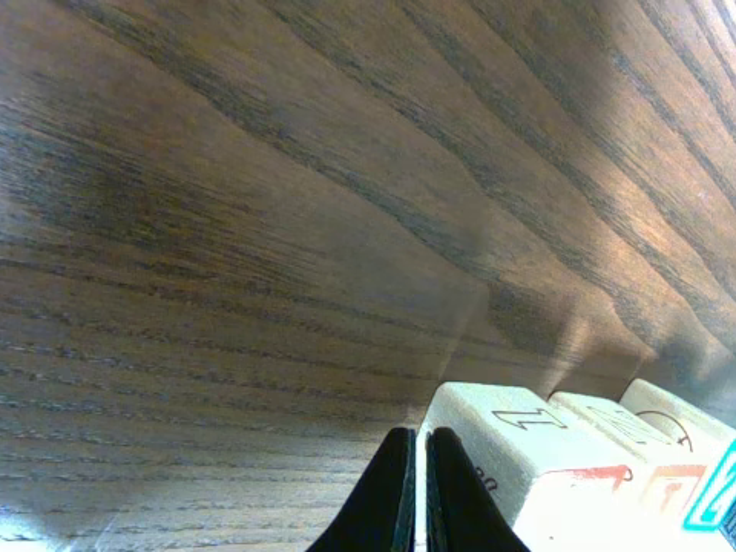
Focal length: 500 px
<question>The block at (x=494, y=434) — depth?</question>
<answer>0.093 metres</answer>
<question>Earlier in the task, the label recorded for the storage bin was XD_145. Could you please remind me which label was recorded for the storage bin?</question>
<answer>XD_145</answer>
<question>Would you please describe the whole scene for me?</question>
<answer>A dark brown wooden surface with a visible grain fills most of the view. A row of white blocks with printed markings sits at the lower right, and the dark tips of a gripper point in from the bottom edge.</answer>
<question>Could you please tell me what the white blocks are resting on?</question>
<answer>A dark brown wooden surface</answer>
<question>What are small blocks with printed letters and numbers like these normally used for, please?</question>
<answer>They are normally used as toys for stacking and for learning letters and numbers.</answer>
